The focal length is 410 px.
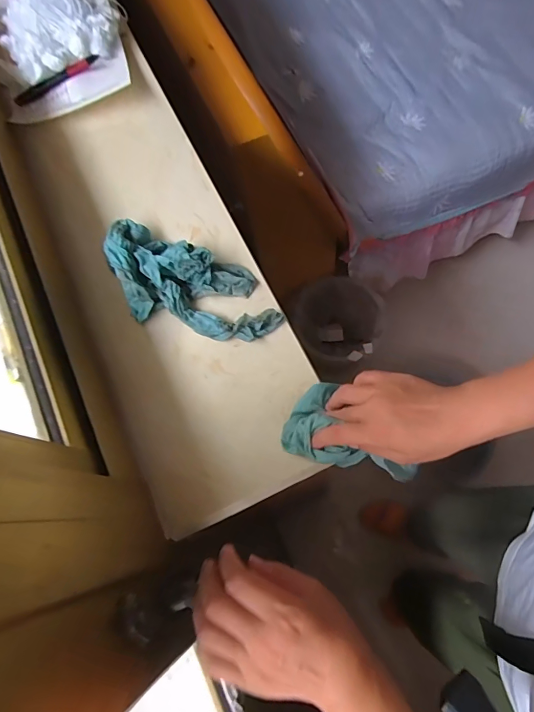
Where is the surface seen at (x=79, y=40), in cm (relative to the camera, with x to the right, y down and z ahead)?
(-27.3, -46.2, 68.1)

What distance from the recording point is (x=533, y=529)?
41.4 cm

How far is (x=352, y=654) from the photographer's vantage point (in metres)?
0.266

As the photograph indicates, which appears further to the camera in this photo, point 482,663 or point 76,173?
point 76,173

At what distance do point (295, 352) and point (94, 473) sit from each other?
24.3 cm

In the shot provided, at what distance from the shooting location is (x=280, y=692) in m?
0.271

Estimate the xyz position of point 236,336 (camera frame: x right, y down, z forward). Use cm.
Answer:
(-3.4, -2.0, 48.8)

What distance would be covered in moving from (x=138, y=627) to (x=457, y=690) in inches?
9.03

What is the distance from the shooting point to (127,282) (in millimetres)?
491

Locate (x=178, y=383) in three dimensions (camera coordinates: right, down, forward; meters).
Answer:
(-0.099, 0.034, 0.475)

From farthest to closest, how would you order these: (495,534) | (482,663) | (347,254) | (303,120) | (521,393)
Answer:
1. (303,120)
2. (347,254)
3. (495,534)
4. (482,663)
5. (521,393)

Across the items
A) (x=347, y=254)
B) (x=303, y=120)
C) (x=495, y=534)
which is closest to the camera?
(x=495, y=534)

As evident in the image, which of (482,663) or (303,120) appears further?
(303,120)

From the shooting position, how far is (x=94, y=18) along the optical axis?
2.299 feet

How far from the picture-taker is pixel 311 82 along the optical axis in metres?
1.315

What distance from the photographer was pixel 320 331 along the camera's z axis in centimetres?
144.2

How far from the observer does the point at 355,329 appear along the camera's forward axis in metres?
1.423

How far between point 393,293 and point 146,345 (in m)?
1.134

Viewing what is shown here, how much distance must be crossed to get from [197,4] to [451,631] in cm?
114.9

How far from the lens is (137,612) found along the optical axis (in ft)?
0.910

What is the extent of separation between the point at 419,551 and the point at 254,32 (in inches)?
67.37

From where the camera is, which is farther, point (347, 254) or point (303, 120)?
point (303, 120)

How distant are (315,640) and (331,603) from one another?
3.5cm
